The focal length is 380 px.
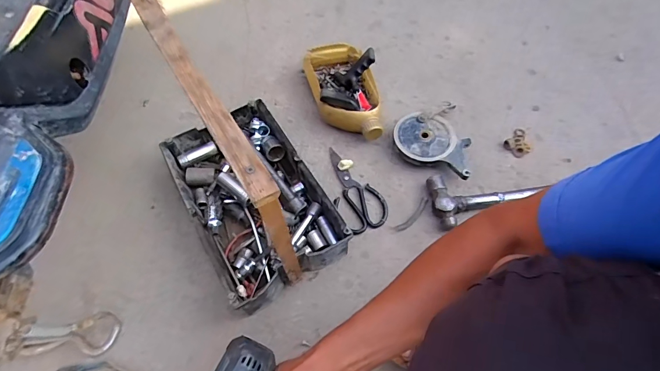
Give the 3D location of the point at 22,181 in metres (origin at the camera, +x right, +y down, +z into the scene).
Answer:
(-0.323, -0.005, 0.395)

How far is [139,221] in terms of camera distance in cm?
71.6

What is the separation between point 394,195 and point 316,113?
257 millimetres

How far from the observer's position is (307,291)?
0.657 meters

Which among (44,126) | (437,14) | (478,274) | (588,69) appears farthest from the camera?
(437,14)

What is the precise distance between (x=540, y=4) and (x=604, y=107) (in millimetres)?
276

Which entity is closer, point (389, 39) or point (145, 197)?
point (145, 197)

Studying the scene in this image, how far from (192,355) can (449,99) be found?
69.8 centimetres

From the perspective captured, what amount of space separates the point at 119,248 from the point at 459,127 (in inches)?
27.50

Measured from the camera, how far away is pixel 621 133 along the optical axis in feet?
2.434

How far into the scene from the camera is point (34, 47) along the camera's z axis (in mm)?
482

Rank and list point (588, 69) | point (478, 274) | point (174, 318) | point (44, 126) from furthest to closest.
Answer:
1. point (588, 69)
2. point (174, 318)
3. point (44, 126)
4. point (478, 274)

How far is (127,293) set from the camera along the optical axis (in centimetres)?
64.8

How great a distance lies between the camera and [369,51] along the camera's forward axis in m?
0.778

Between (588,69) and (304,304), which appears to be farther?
(588,69)

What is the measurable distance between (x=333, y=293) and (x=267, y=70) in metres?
0.550

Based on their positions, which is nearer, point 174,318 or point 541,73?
point 174,318

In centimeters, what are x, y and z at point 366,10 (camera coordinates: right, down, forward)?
(9.1, -43.2, 92.3)

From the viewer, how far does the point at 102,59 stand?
60.2 cm

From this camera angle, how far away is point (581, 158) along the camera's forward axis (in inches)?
28.35

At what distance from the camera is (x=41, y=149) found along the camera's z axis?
0.424m

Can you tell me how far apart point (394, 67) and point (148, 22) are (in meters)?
0.551

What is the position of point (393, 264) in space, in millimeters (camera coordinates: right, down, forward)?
(113, 141, 669)
